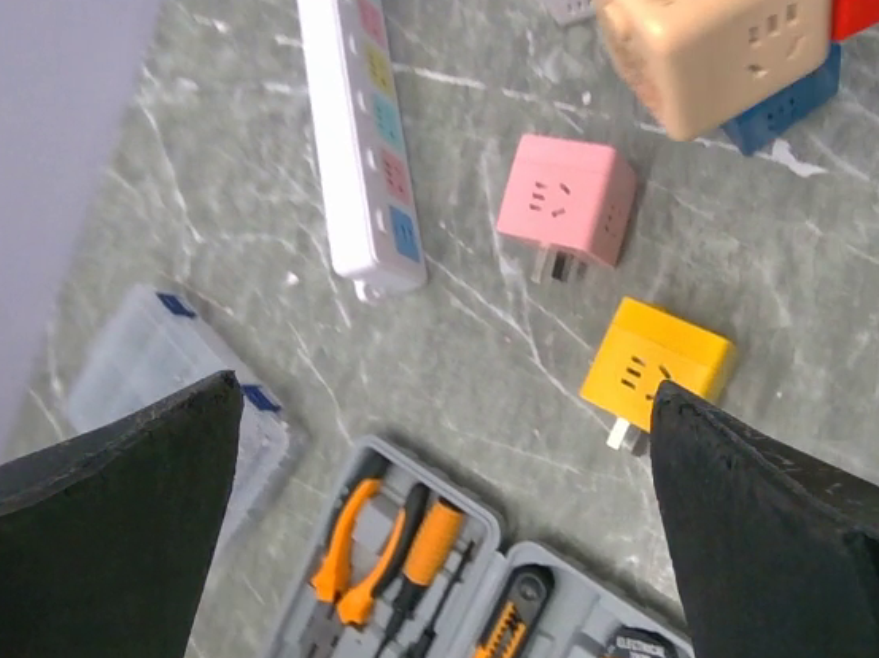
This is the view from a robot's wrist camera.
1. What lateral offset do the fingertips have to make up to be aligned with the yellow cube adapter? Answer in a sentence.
Measured sideways from the fingers, the position of the yellow cube adapter is 0.097 m to the right.
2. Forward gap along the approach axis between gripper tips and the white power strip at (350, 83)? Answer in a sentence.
Counting only the direction the gripper points, the white power strip at (350, 83) is ahead of the jaw tips by 0.309 m.
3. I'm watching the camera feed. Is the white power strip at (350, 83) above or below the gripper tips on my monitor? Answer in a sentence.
The white power strip at (350, 83) appears above the gripper tips in the photo.
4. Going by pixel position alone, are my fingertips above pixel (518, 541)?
Yes.
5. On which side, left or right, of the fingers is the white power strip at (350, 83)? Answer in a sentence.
To line up with the white power strip at (350, 83), the gripper must shift left.
